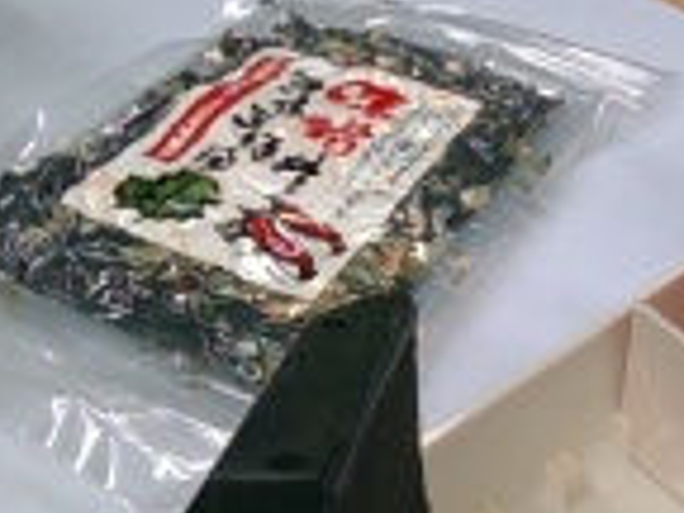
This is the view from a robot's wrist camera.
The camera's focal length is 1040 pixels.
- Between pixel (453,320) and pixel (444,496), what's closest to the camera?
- Pixel (444,496)
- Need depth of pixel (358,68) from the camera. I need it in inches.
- 16.6 in
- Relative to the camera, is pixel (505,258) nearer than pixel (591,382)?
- No
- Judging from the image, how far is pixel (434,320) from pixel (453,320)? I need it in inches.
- 0.4 in
